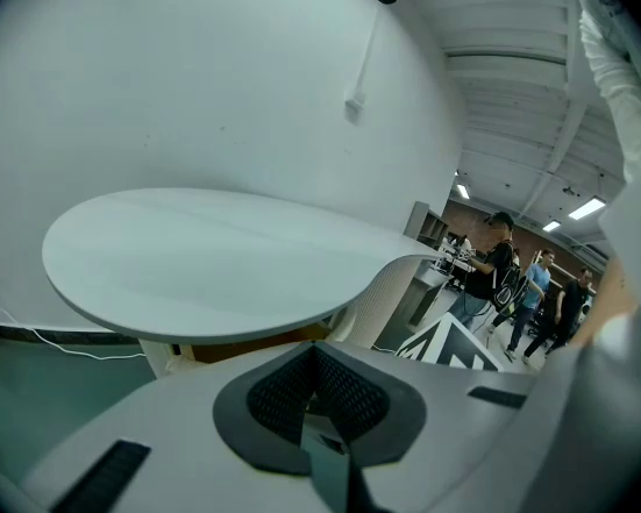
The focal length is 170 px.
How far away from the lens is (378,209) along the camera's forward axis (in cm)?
115.5

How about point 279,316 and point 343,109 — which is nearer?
point 279,316

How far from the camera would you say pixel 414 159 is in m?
1.178

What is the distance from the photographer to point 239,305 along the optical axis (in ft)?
0.347

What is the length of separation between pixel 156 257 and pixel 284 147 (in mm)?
677

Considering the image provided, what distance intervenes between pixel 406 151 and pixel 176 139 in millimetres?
1326

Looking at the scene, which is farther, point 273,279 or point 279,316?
point 273,279

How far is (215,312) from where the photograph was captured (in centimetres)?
9.3

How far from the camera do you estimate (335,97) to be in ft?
2.083

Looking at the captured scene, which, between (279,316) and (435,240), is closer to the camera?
(279,316)

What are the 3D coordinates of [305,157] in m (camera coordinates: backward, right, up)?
(-0.700, -0.061, 0.430)

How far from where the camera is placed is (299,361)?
90mm

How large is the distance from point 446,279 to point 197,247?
7.119ft

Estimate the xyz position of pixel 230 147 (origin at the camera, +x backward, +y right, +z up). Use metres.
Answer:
(-0.514, -0.311, 0.389)

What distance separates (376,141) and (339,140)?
0.941 feet

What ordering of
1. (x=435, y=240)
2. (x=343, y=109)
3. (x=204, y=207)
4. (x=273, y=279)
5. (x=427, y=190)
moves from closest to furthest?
(x=273, y=279) < (x=204, y=207) < (x=343, y=109) < (x=427, y=190) < (x=435, y=240)

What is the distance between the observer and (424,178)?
4.494ft

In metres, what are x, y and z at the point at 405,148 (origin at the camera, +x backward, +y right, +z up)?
(-1.061, 0.603, 0.754)

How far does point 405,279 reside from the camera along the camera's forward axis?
743mm

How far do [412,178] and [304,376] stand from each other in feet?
5.050

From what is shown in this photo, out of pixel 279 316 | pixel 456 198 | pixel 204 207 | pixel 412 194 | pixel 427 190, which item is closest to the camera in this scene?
pixel 279 316

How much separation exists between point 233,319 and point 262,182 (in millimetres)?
665

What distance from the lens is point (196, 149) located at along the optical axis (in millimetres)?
449
